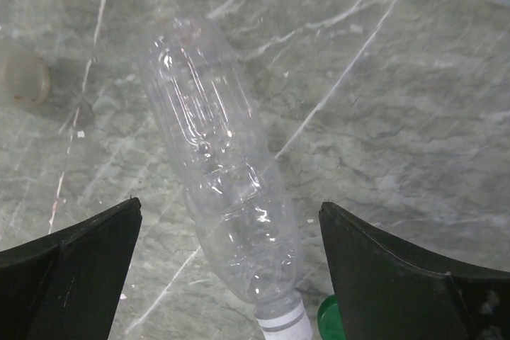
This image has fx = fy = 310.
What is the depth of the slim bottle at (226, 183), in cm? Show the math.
True size ~ 7.6 cm
Opposite edges: (186, 198), (276, 166)
Apparent size = sqrt((276 - 186)**2 + (198 - 166)**2) = 96 px
Depth = focal length * true size / apparent size = 310 * 7.6 / 96 = 24.5 cm
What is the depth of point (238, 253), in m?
0.23
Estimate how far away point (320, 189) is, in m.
0.22
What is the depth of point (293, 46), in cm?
21.8
